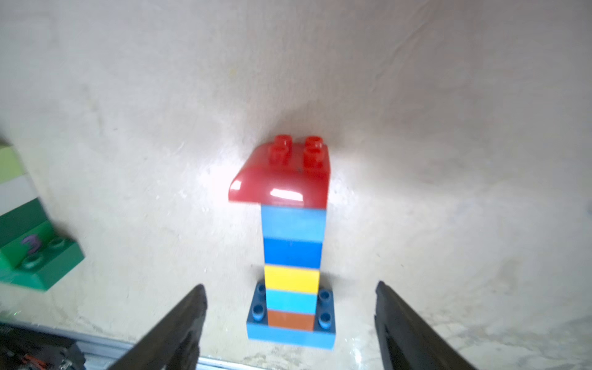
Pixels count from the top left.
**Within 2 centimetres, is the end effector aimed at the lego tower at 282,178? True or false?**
false

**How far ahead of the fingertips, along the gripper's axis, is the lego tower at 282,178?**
around 0.8 inches

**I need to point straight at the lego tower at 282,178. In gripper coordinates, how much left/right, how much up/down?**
left by 0.2 inches / up by 1.9 inches

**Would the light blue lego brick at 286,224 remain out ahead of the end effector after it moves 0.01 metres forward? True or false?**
true

